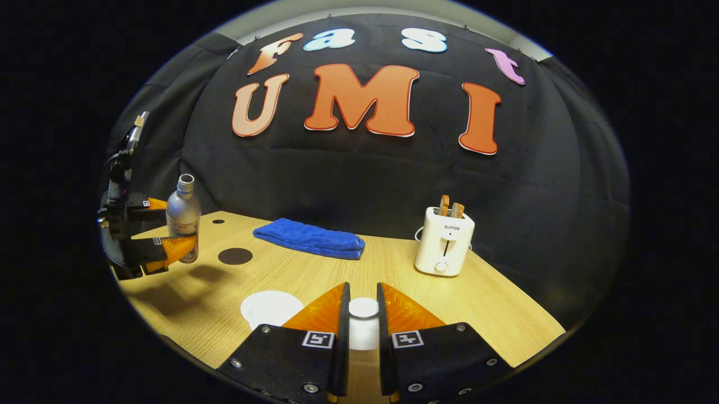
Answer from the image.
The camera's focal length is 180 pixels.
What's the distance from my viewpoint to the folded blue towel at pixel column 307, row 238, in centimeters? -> 56.3
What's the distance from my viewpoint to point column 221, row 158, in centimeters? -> 66.3
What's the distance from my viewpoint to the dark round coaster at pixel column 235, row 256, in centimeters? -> 39.2
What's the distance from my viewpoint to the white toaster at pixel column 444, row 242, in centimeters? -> 38.8
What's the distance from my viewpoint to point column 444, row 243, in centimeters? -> 38.9
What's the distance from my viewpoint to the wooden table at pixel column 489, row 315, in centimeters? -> 22.1
